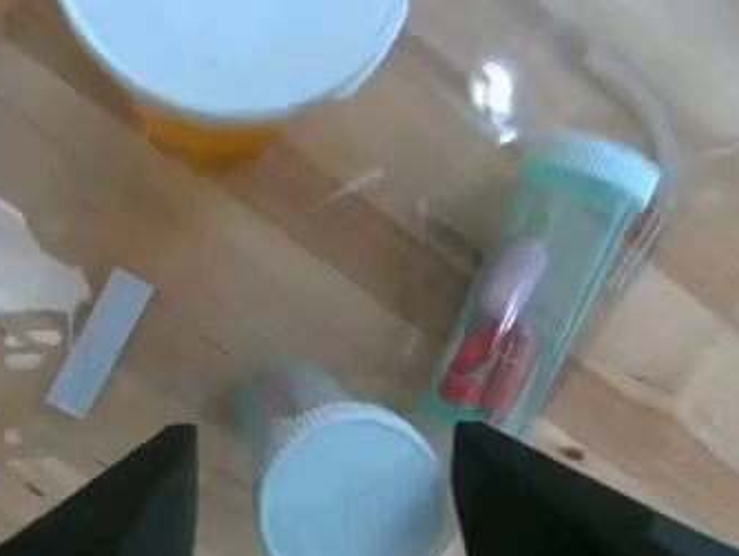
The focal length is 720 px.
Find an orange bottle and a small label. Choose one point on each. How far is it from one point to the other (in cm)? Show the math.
Orange bottle: at (233, 18), depth ≈ 8.2 cm
Small label: at (98, 340), depth ≈ 15.3 cm
Gap in the image plane ≈ 5.0 cm
Depth gap = 15.3 - 8.2 = 7.1 cm
Distance = √(gap in the image plane² + depth gap²) = √(5.0² + 7.1²) = 8.7 cm
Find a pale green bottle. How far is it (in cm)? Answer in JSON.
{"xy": [543, 293], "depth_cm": 16.4}
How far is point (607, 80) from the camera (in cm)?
16.1
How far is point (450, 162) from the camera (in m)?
0.159
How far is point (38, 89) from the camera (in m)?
0.147
